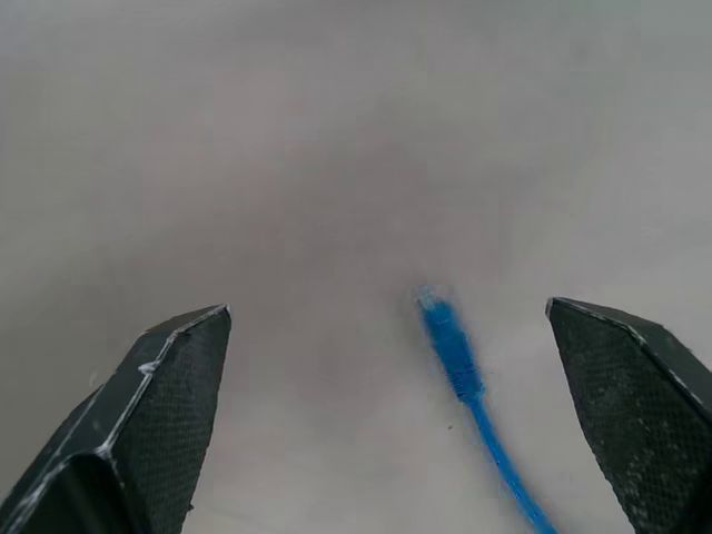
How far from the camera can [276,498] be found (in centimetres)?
11.5

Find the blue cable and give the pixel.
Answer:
(457,345)

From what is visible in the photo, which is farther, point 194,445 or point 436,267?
point 436,267

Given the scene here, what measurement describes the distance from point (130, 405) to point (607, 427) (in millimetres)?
79

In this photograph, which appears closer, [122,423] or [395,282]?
[122,423]

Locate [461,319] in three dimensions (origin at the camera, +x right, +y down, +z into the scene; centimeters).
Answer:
(3.6, 1.7, 14.3)

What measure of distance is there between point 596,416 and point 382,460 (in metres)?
0.07

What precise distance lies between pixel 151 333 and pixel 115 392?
0.045 ft

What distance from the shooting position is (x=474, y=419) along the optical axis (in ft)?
0.44

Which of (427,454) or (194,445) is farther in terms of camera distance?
(427,454)

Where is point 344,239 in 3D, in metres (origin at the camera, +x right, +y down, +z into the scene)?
(-0.002, -0.009, 0.150)

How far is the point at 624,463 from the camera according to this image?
7.2 cm

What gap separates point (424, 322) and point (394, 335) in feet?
0.04

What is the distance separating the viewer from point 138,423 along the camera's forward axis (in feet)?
0.20

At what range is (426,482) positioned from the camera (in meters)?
0.13

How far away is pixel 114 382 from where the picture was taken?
64 millimetres

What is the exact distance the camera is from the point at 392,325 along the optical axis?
141 mm

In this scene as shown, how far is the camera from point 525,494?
0.13m
